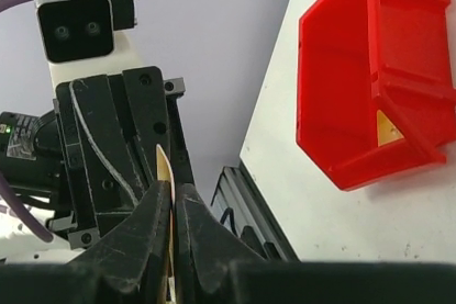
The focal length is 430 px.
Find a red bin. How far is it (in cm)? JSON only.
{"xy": [377, 94], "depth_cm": 30.2}
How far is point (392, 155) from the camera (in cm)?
33.3
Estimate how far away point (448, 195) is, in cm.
32.3
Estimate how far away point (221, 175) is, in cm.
85.9
